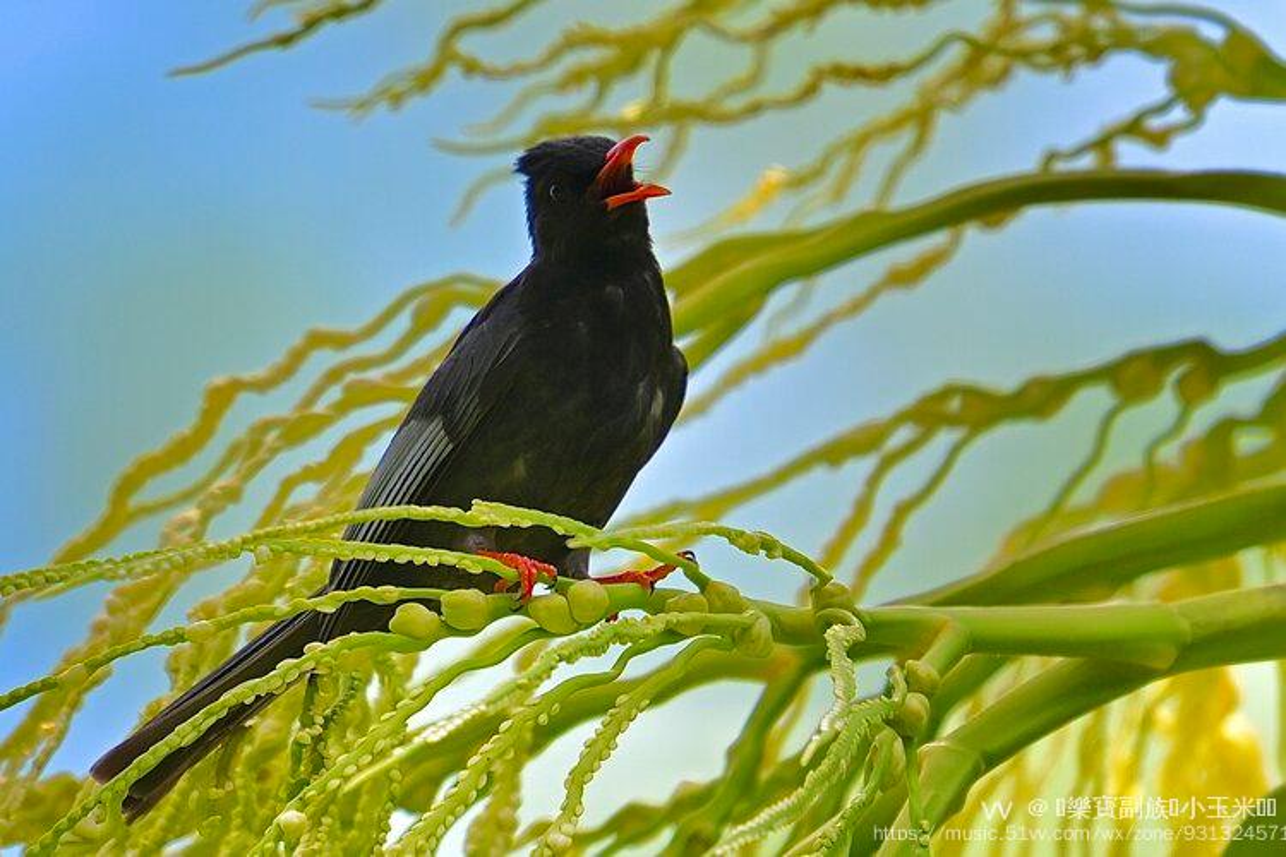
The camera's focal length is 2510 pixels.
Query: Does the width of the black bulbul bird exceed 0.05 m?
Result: yes
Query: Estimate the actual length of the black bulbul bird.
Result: Roughly 0.230 m.
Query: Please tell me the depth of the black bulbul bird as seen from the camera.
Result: It's roughly 0.703 m from the lens.
